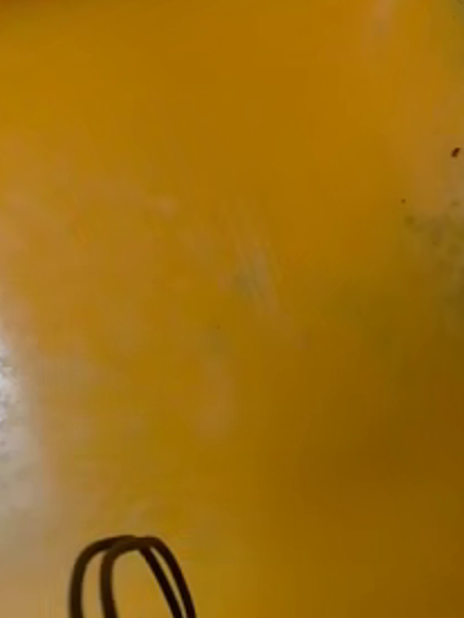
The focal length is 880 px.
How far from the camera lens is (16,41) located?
0.372ft

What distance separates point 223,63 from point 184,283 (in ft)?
0.094

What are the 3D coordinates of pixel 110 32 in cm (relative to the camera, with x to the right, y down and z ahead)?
(-1.6, -3.5, 11.4)

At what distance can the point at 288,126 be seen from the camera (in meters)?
0.114

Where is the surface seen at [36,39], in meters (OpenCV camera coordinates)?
(-0.025, -0.035, 0.113)

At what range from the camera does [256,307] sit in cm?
11.1

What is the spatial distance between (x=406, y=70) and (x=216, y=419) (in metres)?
0.050

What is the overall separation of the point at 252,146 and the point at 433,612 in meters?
0.062

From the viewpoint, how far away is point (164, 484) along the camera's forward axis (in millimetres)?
108

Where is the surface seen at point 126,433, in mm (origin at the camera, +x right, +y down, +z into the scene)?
(-13, 16, 109)

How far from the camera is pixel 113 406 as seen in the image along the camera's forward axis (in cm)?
10.9

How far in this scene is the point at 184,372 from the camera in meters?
0.110

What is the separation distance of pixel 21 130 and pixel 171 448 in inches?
1.76

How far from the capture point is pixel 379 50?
0.379 ft

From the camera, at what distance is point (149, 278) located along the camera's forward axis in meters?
0.111

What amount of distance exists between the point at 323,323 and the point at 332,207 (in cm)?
1.5

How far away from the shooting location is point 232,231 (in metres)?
0.112

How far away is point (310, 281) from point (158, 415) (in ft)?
0.083
